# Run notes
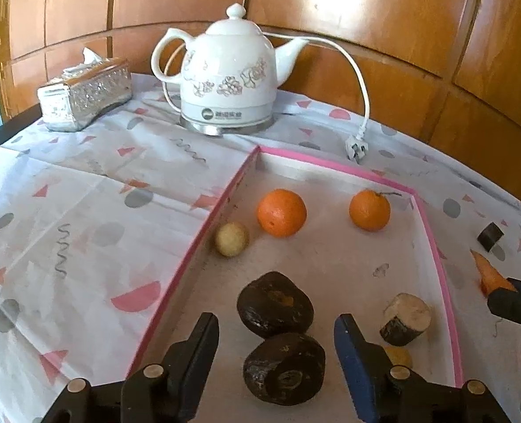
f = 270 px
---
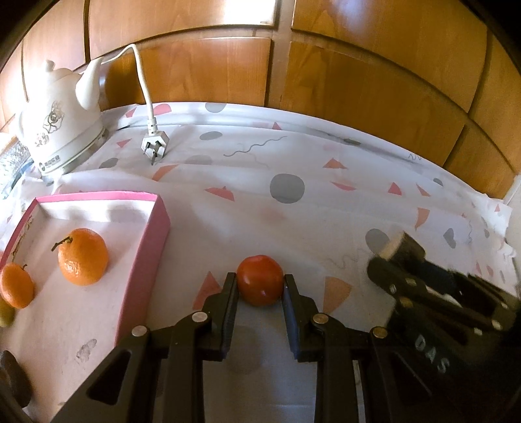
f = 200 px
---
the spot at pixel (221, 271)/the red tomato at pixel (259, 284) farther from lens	spot at pixel (221, 271)
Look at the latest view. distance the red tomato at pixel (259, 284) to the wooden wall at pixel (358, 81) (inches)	12
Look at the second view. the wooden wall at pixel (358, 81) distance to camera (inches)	8
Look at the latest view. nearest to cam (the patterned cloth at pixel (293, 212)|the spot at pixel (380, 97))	patterned cloth at pixel (293, 212)
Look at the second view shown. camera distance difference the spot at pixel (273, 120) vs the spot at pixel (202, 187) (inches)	4
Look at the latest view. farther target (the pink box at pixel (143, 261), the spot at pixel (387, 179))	spot at pixel (387, 179)
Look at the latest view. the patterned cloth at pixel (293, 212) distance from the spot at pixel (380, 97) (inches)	10
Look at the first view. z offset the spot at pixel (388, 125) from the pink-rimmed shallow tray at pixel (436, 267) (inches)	11
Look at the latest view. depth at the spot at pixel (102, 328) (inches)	3
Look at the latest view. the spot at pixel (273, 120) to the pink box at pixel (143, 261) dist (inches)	10
